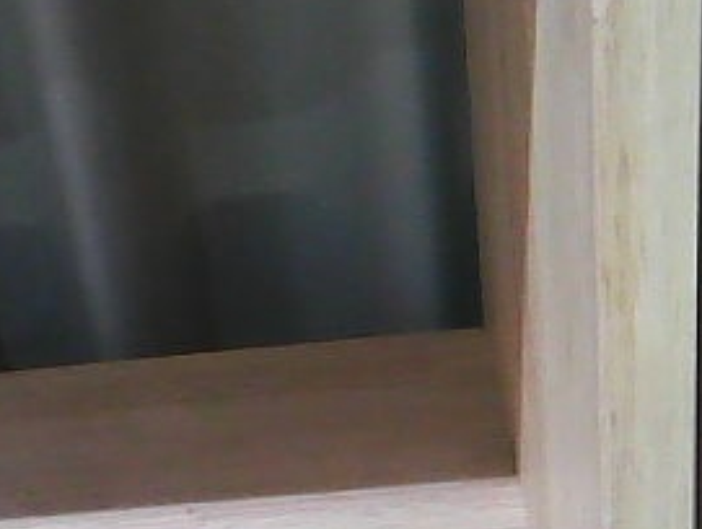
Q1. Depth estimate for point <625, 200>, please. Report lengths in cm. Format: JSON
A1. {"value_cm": 22.9}

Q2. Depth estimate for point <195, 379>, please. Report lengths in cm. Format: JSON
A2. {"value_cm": 55.2}

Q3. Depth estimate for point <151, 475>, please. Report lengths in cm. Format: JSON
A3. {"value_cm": 47.9}

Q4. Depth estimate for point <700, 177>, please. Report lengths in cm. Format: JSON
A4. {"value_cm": 23.7}

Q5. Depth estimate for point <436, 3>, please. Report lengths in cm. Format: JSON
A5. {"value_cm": 58.8}

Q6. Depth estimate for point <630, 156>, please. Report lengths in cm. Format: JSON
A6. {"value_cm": 22.6}

